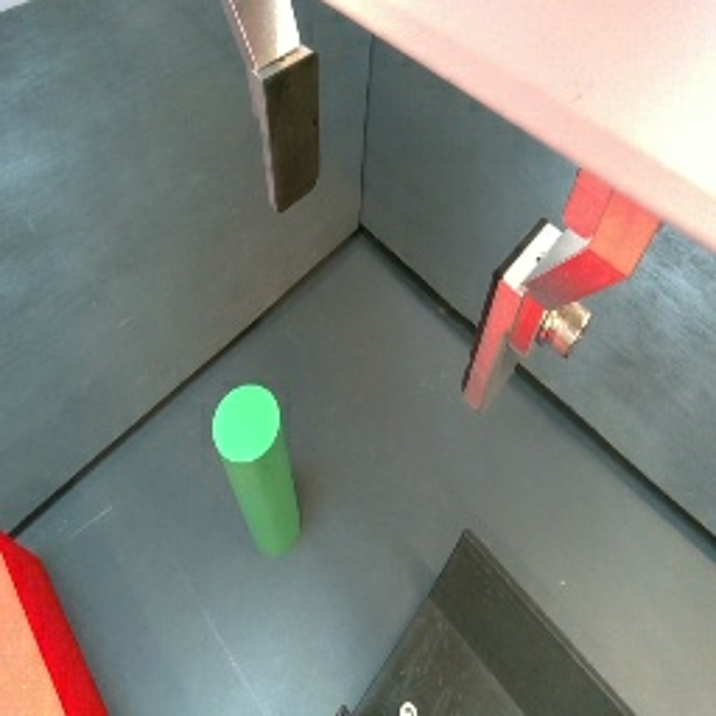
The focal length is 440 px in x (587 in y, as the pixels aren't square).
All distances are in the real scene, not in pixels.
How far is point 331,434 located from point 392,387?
56mm

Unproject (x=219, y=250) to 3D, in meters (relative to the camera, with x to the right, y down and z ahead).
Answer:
(-0.102, -0.065, 0.343)

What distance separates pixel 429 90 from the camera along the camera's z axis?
375 millimetres

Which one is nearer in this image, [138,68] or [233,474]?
[233,474]

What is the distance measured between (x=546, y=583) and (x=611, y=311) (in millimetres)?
147

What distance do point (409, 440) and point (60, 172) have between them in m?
0.274

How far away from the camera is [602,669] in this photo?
9.87 inches

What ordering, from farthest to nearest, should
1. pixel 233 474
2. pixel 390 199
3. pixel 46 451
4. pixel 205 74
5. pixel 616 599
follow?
1. pixel 390 199
2. pixel 205 74
3. pixel 46 451
4. pixel 616 599
5. pixel 233 474

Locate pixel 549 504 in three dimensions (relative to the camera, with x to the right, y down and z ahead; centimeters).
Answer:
(13.6, 7.3, 29.5)

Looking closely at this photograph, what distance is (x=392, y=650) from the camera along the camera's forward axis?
10.06 inches

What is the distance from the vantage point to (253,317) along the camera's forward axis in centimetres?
35.9

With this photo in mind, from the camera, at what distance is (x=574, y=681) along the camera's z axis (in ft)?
0.724

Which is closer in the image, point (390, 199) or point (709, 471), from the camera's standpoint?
point (709, 471)

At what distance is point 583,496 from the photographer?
0.298m

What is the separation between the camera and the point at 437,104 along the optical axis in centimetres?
37.1

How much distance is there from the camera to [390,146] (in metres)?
0.395

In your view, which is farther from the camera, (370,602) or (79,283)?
(79,283)

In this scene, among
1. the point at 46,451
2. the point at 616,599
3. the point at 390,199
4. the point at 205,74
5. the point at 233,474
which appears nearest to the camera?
the point at 233,474

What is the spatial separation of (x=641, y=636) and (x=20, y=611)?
344 mm

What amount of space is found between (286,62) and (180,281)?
0.234 m

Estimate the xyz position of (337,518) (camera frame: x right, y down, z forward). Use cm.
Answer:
(-0.8, 7.9, 29.3)

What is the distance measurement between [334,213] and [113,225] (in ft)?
0.588

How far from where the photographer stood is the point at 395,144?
0.392m
